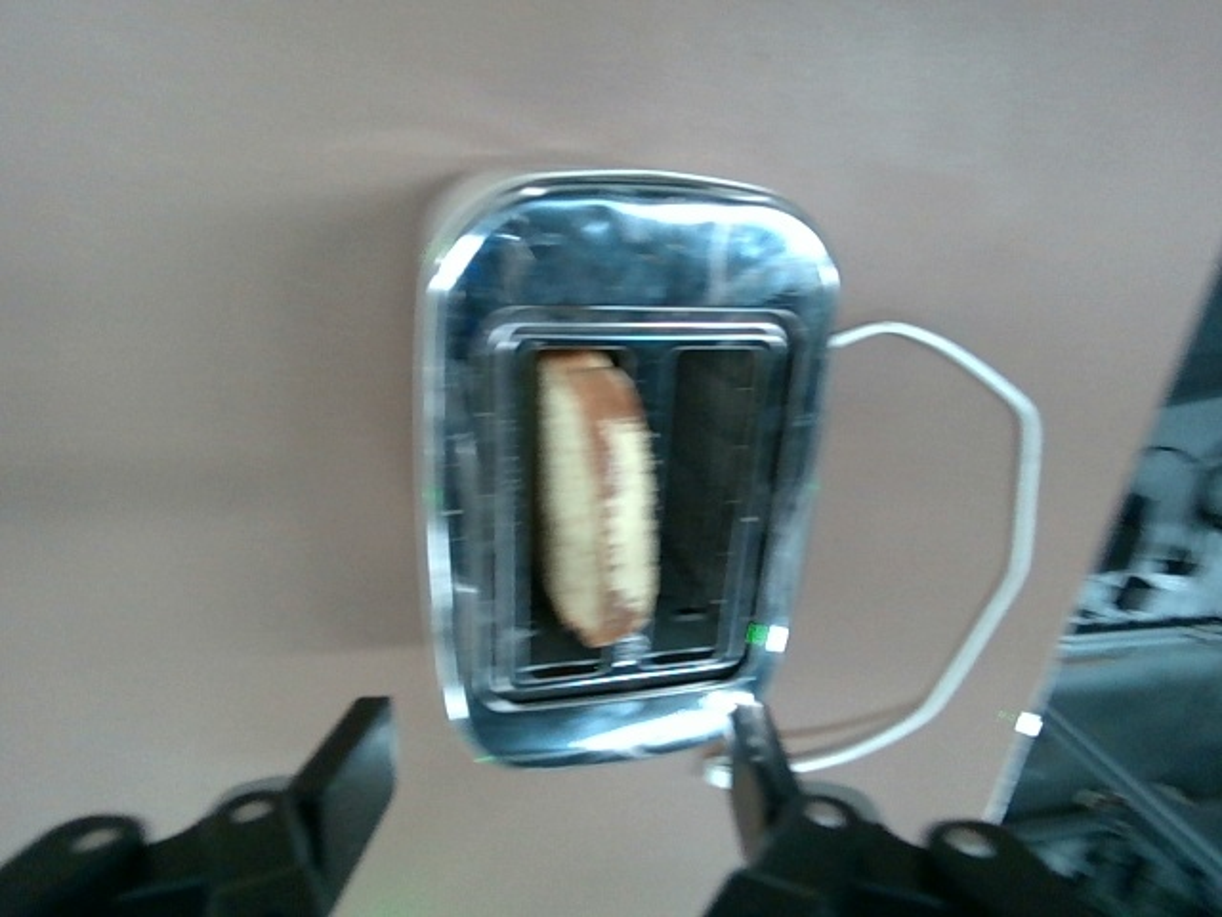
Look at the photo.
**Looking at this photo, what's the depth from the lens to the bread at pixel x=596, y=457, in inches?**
9.9 inches

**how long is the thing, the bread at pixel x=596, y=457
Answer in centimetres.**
11.4 centimetres

